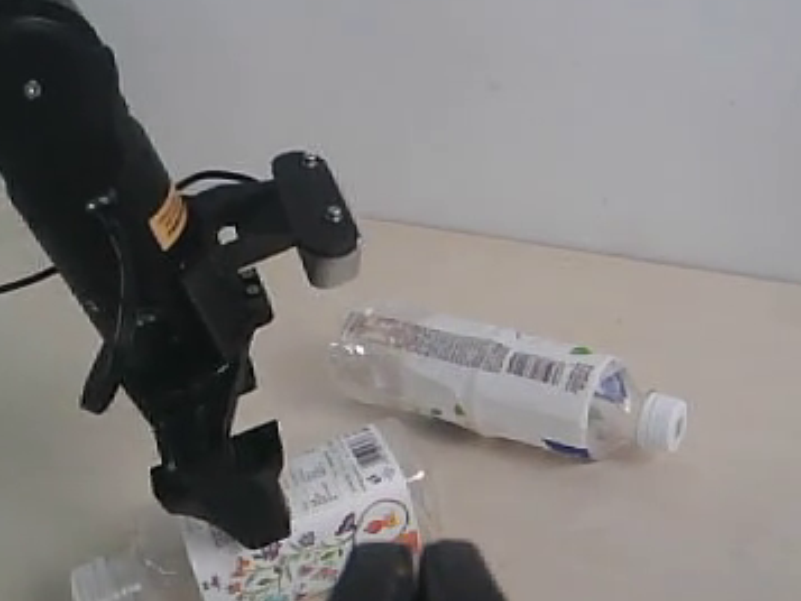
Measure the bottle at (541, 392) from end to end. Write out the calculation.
Real size ≈ 21.6 cm
Endpoints: (334, 341), (685, 428)
Apparent size = √((685 − 334)² + (428 − 341)²) = 362 px
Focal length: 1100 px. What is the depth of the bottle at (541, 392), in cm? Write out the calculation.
Depth = focal length × real size / apparent size = 1100 × 21.6 / 362 = 65.6 cm
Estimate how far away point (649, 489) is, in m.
0.595
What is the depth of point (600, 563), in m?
0.557
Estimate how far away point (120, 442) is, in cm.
70.4
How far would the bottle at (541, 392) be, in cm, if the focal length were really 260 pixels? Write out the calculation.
Depth = focal length × real size / apparent size = 260 × 21.6 / 362 = 15.5 cm
